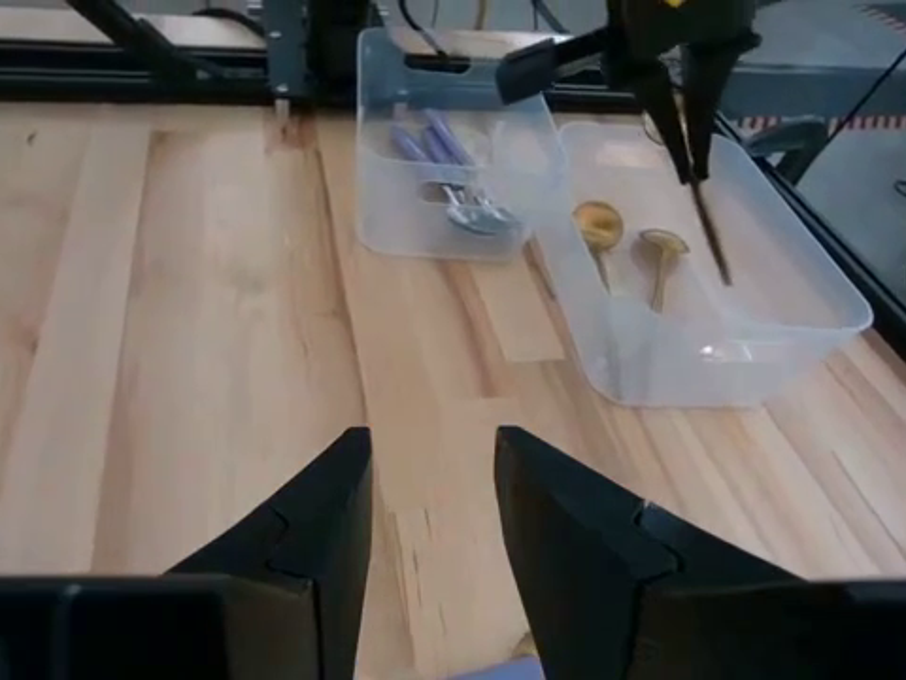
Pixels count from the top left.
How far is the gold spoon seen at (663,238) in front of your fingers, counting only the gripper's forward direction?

Around 37.8 centimeters to go.

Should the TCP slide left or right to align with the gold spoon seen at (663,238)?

Right, judging by the image.

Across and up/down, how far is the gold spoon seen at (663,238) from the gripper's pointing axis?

It's 20.7 centimeters to the right and 3.5 centimeters down.

